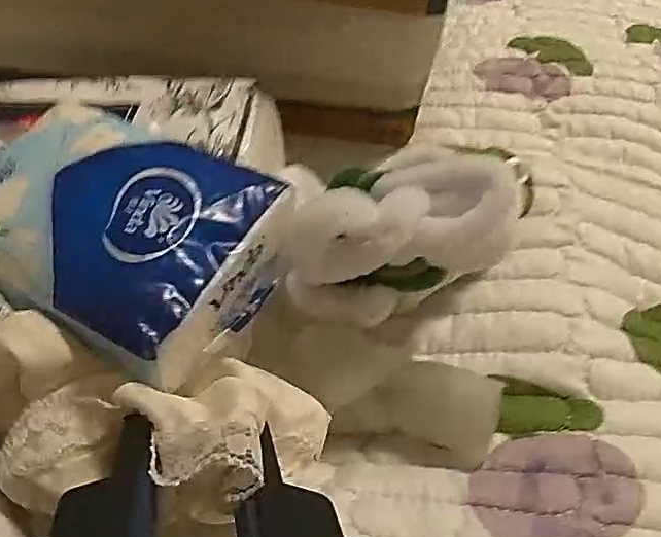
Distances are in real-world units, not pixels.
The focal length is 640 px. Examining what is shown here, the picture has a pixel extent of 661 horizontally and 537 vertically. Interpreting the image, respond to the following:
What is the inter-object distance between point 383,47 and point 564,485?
6.16 inches

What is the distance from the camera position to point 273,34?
21.8 cm

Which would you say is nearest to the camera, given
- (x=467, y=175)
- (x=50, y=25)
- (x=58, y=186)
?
(x=58, y=186)

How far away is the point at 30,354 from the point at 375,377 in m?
0.088

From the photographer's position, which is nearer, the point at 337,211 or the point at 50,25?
the point at 337,211

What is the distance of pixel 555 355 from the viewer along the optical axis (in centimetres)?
18.5

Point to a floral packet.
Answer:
[94,94]

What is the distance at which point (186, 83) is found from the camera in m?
0.179

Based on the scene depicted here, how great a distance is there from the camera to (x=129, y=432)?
0.108 m

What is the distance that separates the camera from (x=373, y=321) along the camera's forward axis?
0.160 m

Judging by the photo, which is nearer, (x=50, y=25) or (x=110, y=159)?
(x=110, y=159)

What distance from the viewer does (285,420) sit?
0.126m

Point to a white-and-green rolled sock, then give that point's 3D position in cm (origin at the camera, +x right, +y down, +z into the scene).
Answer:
(412, 219), at (1.9, -1.1, 14.8)

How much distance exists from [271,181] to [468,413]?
0.078 metres

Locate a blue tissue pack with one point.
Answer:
(133, 239)

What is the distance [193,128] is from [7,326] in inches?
2.99

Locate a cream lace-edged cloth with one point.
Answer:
[195, 423]

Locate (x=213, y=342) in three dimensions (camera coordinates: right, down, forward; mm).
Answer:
(-24, 15, 130)

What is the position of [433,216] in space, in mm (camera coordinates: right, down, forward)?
(25, -12, 151)

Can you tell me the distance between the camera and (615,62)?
11.74 inches

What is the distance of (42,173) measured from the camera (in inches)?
5.30
